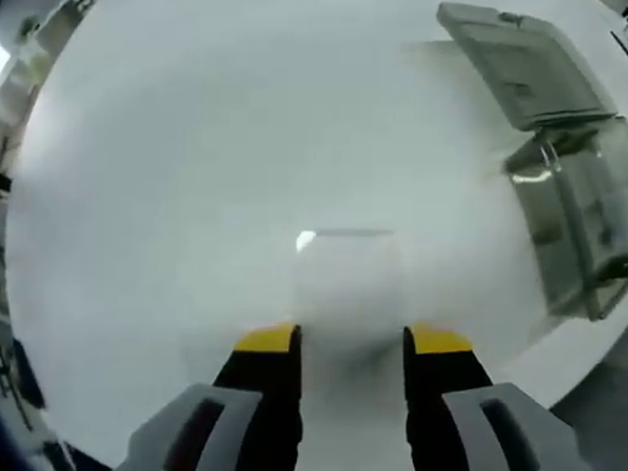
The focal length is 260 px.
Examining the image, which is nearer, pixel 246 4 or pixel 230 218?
pixel 230 218

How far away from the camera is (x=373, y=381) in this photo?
0.126 meters

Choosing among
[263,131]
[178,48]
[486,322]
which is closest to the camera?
[486,322]

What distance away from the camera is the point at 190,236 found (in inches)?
5.86

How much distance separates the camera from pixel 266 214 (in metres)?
0.146

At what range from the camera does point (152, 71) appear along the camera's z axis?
0.598ft

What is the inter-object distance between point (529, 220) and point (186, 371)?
0.242m

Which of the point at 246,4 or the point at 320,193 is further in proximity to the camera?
the point at 246,4

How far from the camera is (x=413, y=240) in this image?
0.136m

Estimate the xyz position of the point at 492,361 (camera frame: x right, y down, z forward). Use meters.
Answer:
(0.104, 0.080, 0.119)

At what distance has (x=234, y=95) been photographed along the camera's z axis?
16.3 cm

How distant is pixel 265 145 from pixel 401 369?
153 millimetres

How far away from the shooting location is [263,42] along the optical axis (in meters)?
0.171

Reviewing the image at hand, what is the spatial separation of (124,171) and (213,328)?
139mm

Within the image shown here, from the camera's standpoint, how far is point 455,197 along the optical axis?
13.7cm

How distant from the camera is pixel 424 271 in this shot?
0.436ft

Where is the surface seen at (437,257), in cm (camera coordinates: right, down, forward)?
(6.7, 1.3, 13.3)

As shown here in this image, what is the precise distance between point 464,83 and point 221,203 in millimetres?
191

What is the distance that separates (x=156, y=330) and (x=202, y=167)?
0.111 meters

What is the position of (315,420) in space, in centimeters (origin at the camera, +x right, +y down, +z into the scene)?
(-0.3, 10.8, 12.5)

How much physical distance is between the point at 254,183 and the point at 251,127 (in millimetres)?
39

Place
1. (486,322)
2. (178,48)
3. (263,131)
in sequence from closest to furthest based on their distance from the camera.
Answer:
(486,322)
(263,131)
(178,48)

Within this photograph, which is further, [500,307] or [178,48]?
[178,48]
